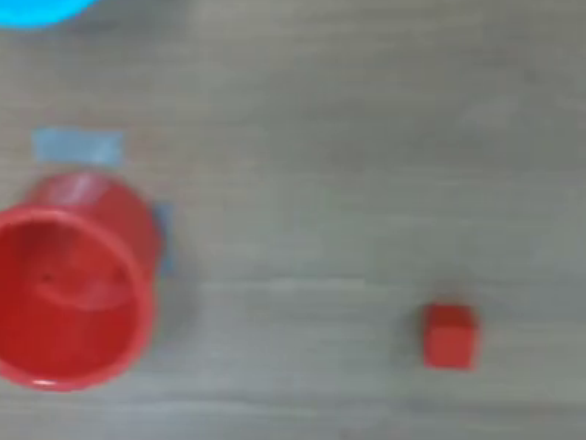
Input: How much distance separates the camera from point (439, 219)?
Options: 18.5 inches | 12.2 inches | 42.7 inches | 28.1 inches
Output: 18.5 inches
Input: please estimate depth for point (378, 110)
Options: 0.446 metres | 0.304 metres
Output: 0.446 metres
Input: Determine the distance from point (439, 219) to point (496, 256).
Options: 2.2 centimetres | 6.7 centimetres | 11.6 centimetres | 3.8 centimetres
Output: 3.8 centimetres
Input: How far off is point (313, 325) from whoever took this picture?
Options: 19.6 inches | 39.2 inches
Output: 19.6 inches
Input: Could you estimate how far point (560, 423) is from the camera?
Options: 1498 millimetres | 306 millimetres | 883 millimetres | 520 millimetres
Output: 520 millimetres
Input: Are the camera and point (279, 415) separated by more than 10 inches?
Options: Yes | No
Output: Yes
